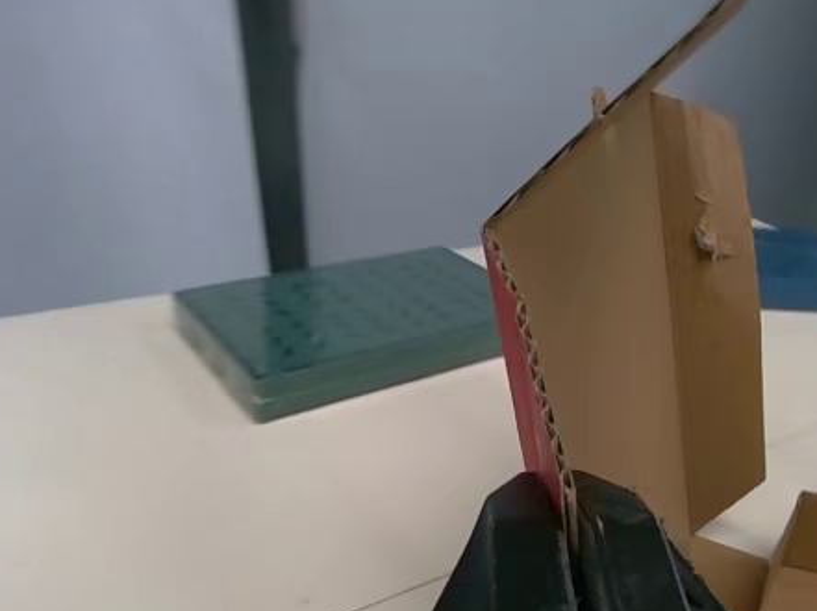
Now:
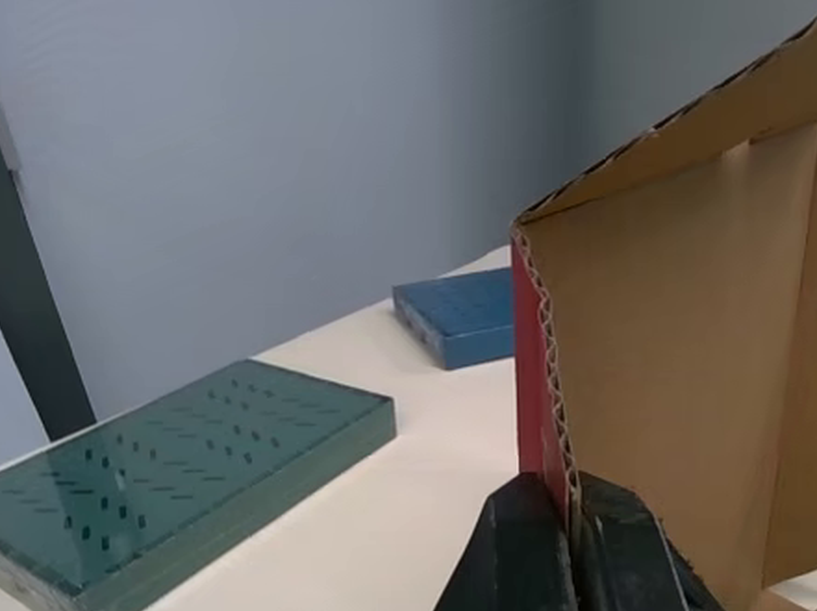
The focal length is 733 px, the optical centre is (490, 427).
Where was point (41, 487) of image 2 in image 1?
[254, 301]
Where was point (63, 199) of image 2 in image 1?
[332, 76]
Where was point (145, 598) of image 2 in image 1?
[306, 402]
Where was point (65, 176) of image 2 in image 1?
[338, 57]
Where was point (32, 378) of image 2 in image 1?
[271, 225]
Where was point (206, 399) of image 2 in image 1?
[400, 269]
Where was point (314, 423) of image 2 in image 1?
[481, 308]
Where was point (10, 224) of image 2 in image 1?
[285, 89]
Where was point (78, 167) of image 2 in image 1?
[350, 51]
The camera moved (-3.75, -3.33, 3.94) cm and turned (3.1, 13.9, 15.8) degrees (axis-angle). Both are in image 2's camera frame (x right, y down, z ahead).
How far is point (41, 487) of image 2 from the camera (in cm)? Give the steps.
In image 1: (254, 301)
Lens distortion: small
Corrected for the turn = (254, 301) rotated by (-3.1, -13.9, -15.8) degrees = (16, 431)
Disparity in y = 431 - 487 = -56 px
Pixels from centre = 431 - 427 = 4 px
Depth = (focal length * move down - pixels from centre * move ahead) / disparity = (733 * (-3.33) - 4 * 3.94) / (-56) = (-2440.89 - 15.76) / (-56) = -2456.65 / (-56) = 43.9 cm
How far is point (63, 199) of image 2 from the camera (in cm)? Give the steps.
In image 1: (332, 76)
Lens distortion: small
Corrected for the turn = (332, 76) rotated by (-3.1, -13.9, -15.8) degrees = (44, 176)
Disparity in y = 176 - 199 = -23 px
Pixels from centre = 176 - 427 = -251 px
Depth = (focal length * move down - pixels from centre * move ahead) / disparity = (733 * (-3.33) - (-251) * 3.94) / (-23) = (-2440.89 - (-988.94)) / (-23) = -1451.95 / (-23) = 63.1 cm
